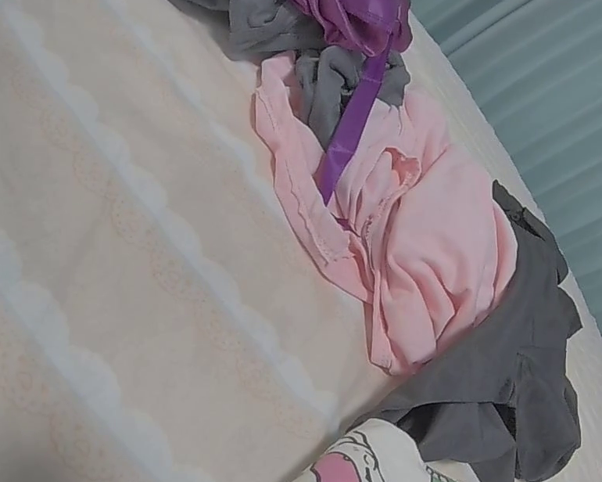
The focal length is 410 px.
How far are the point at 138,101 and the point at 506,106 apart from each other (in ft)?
4.772

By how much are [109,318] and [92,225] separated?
4.2 cm

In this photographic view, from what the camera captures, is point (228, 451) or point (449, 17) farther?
point (449, 17)

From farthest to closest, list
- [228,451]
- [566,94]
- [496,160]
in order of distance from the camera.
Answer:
1. [566,94]
2. [496,160]
3. [228,451]

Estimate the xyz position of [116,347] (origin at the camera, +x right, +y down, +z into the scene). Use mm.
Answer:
(-70, 36, 146)

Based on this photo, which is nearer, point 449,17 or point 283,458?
point 283,458

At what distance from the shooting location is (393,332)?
0.245 m

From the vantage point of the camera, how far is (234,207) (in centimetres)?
23.0

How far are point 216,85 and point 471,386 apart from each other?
0.832 ft

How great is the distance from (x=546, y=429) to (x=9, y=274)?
0.349 meters

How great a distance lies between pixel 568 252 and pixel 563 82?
0.655 m

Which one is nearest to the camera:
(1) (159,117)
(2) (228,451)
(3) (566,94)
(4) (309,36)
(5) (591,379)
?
(2) (228,451)

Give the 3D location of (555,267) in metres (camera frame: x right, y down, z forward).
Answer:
(0.267, 0.016, 0.383)

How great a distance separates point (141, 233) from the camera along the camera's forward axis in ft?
0.597

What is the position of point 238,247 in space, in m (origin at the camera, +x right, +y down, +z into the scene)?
(-0.032, 0.003, 0.216)

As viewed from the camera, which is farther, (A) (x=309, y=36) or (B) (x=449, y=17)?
(B) (x=449, y=17)

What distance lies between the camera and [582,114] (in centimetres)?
124.3

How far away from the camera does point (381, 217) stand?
0.276 meters

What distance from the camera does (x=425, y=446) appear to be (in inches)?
7.38

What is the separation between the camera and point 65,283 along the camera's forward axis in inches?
5.78

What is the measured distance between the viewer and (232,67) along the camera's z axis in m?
0.308

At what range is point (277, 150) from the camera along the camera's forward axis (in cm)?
27.6

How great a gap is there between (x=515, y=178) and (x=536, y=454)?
959mm
